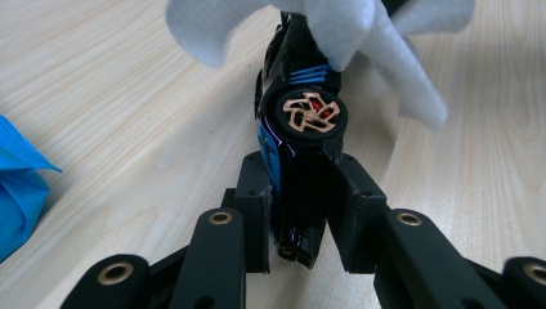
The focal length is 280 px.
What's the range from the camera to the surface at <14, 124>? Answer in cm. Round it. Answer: 16
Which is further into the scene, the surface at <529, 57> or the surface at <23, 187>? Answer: surface at <529, 57>
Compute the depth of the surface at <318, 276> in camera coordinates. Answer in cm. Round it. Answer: 12
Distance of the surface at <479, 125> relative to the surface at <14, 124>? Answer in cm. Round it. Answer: 28
